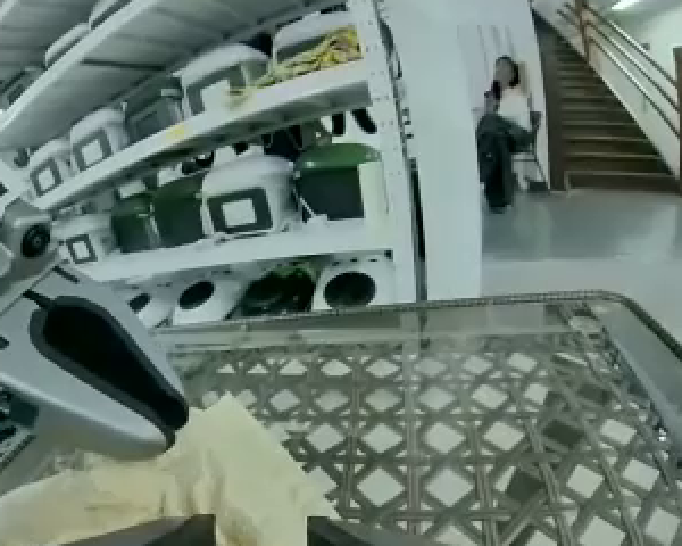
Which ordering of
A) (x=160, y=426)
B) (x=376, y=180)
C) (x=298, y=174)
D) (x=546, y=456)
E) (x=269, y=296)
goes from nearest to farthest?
(x=160, y=426)
(x=546, y=456)
(x=376, y=180)
(x=298, y=174)
(x=269, y=296)

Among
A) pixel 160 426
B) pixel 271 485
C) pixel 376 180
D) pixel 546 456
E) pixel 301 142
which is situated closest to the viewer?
pixel 160 426

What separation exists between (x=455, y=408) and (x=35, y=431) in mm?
268

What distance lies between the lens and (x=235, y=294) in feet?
4.60

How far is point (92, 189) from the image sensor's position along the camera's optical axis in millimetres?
1319

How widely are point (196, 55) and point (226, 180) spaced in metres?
0.78

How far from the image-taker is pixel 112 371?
157 millimetres

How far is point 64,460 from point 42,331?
0.701 feet

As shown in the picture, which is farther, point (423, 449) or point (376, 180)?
point (376, 180)

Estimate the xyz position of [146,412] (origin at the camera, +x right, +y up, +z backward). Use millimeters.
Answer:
(-90, -63, -133)

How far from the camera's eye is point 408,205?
92.3 centimetres

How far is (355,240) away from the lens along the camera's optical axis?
3.282ft

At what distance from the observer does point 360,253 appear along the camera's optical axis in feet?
4.49

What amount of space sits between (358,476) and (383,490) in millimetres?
20

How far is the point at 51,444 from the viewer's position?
0.24 m

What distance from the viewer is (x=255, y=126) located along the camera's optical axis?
4.682 feet

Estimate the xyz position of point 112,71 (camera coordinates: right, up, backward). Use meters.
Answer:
(-0.887, 0.900, -1.194)

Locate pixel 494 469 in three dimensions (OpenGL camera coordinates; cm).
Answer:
(10.1, -11.6, -19.0)

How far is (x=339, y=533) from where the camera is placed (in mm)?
77

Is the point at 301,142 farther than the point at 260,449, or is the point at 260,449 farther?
the point at 301,142

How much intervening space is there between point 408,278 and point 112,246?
134.8 cm

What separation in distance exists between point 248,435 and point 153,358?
0.09 m
